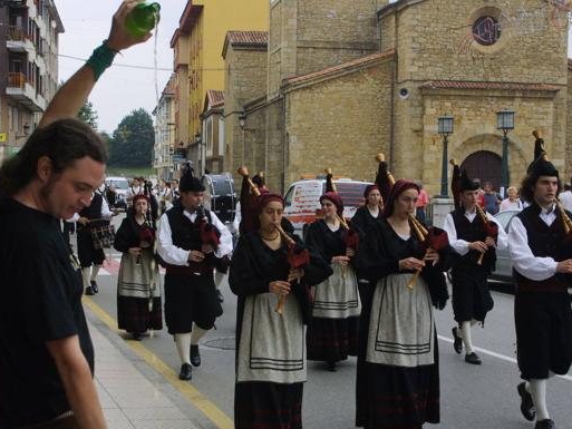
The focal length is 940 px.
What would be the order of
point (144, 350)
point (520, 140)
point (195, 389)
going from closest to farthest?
point (195, 389) → point (144, 350) → point (520, 140)

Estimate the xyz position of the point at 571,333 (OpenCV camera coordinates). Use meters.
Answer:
(2.16, 0.90, 7.19)

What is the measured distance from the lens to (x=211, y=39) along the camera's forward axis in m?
67.5

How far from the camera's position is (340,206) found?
1016cm

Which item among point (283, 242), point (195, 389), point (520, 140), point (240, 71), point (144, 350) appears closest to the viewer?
point (283, 242)

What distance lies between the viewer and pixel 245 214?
25.4 ft

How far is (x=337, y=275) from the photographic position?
10065 millimetres

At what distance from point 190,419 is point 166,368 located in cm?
282

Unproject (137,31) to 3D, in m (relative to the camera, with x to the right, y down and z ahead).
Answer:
(-0.53, -0.65, 3.33)

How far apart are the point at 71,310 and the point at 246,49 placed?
5234cm

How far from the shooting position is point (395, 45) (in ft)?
132

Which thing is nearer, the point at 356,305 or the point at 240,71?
the point at 356,305

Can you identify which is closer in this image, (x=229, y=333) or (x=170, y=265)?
(x=170, y=265)

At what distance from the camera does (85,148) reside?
281 centimetres

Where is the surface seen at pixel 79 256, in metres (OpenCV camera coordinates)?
(-3.49, 0.72, 15.82)

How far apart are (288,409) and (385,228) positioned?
157cm

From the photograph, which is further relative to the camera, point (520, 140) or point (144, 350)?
point (520, 140)

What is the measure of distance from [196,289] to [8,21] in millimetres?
49899

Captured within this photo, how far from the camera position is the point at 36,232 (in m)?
2.76

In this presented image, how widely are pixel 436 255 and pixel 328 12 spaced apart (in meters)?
38.3

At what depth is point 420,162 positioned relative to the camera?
1495 inches

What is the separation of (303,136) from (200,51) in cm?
3189

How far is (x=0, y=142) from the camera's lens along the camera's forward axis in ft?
133
